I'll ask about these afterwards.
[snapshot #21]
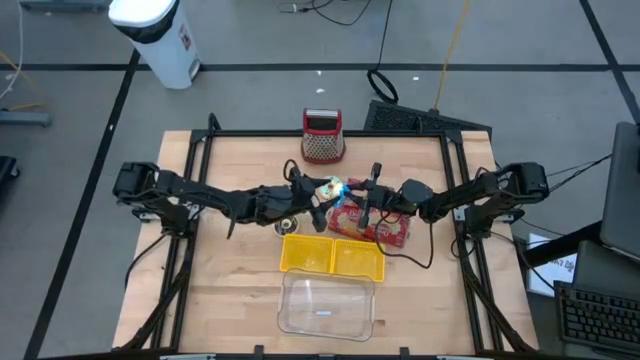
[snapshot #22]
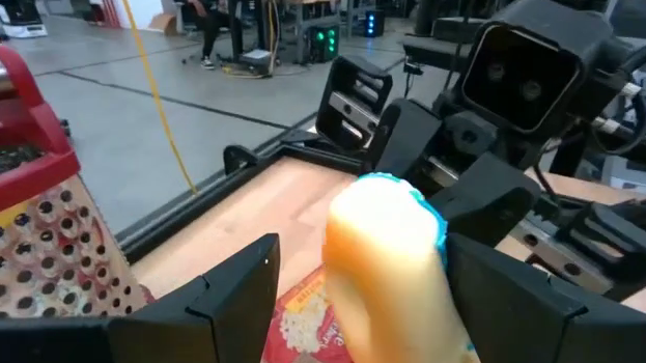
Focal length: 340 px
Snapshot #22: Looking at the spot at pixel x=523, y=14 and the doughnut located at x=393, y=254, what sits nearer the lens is the doughnut located at x=393, y=254.
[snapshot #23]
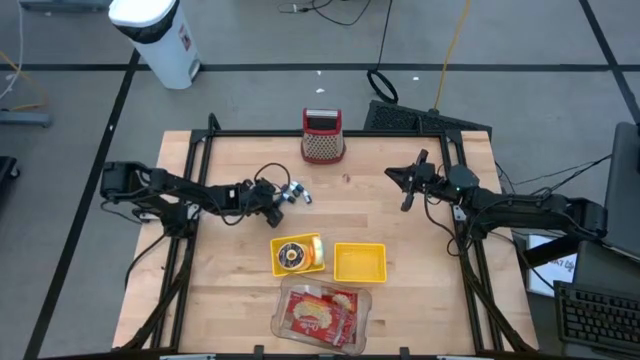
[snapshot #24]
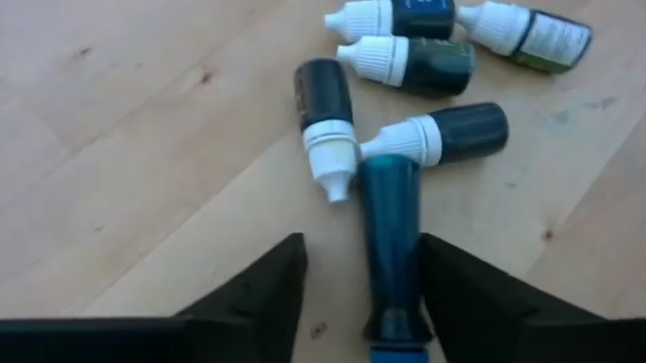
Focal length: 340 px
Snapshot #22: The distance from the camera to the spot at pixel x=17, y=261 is 7 inches.
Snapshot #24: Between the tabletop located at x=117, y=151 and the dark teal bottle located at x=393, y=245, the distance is 4 inches.
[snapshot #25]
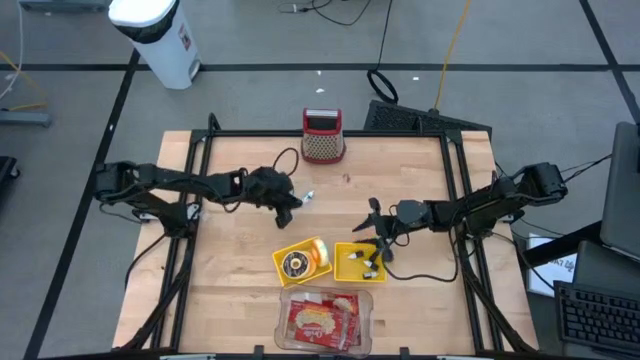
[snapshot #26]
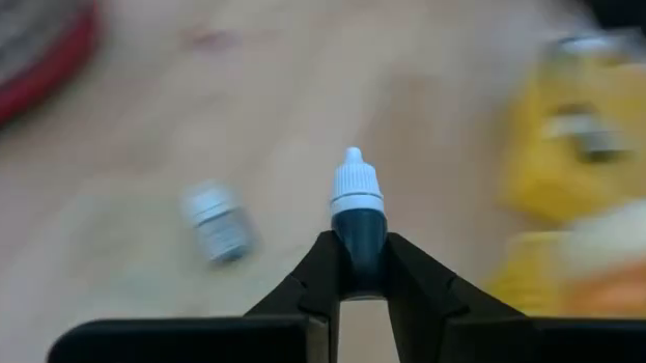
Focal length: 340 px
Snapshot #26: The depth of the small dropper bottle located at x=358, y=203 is 4 inches.
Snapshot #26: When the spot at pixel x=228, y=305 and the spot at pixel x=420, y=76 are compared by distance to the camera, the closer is the spot at pixel x=228, y=305.
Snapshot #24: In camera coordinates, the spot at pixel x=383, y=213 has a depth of 4 inches.
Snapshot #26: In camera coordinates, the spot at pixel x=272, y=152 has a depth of 9 inches.
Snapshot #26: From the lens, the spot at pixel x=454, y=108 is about 11 inches away.
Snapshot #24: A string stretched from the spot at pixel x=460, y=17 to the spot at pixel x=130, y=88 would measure 5 inches.
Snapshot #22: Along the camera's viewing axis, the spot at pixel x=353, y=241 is 4 inches out.
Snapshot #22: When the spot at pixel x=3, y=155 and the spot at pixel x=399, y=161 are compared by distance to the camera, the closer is the spot at pixel x=399, y=161.
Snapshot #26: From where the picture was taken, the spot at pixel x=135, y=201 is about 7 inches away.
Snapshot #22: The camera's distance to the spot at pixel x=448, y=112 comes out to 7 inches.
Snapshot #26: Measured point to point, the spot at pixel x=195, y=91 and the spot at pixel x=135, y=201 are 3 inches apart.
